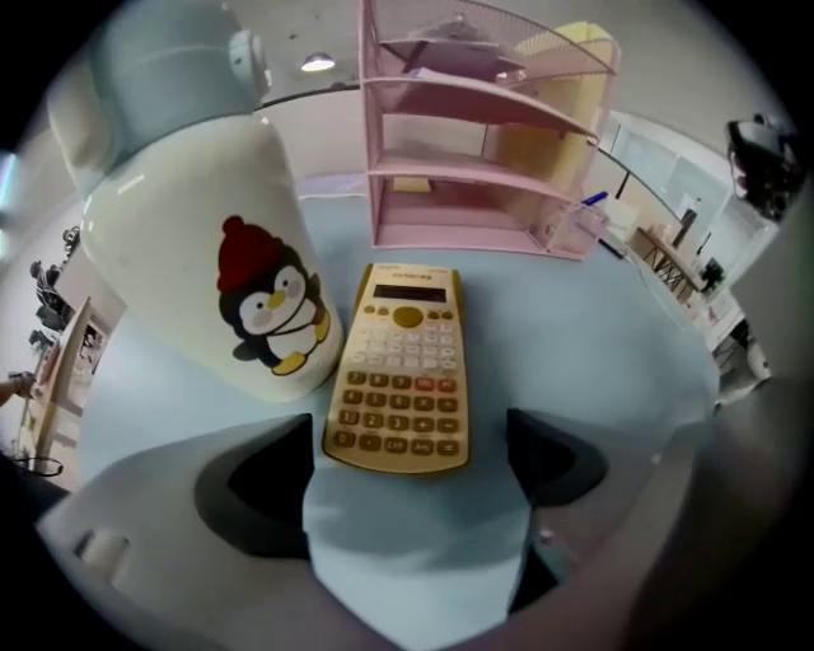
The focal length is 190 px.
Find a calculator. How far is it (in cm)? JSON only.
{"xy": [400, 410], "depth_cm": 8.6}
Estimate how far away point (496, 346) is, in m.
0.138
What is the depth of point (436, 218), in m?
0.263
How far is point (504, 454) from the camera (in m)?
0.094
